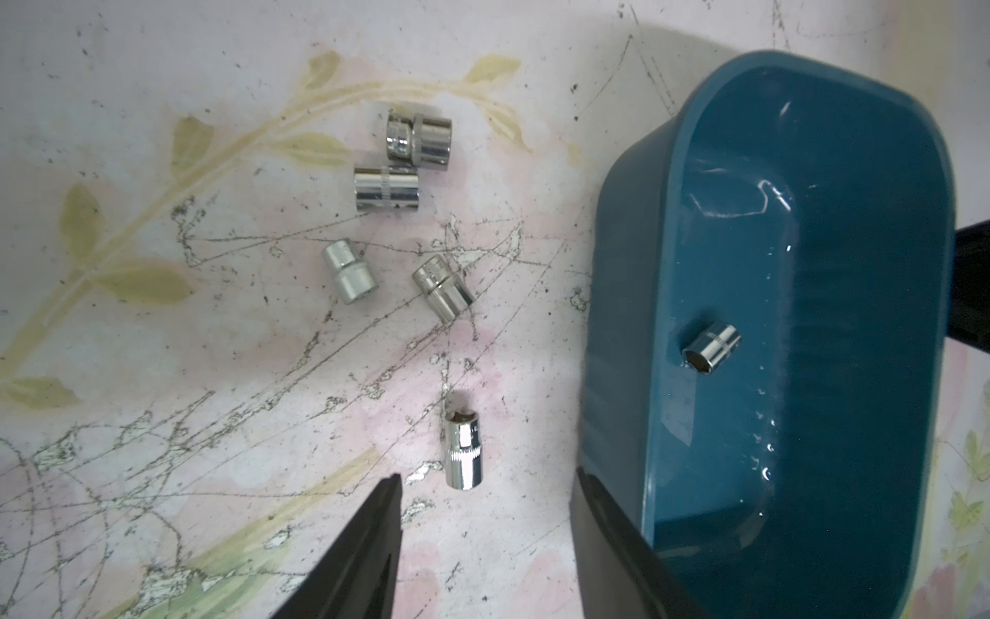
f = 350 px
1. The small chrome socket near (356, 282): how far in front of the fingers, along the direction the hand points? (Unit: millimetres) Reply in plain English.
Around 66 mm forward.
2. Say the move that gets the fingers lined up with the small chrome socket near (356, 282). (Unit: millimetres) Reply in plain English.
Approximately 53 mm left and 31 mm up.
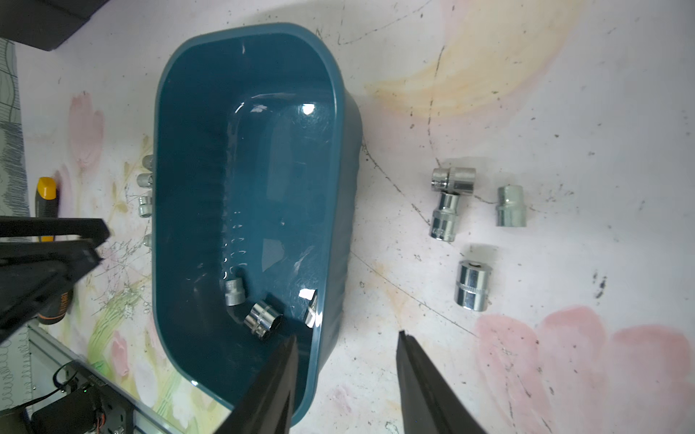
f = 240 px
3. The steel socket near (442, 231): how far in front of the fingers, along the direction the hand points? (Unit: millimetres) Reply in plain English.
Around 76 mm forward.
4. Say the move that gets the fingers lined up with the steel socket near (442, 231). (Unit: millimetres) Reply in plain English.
Approximately 64 mm right and 6 mm up.
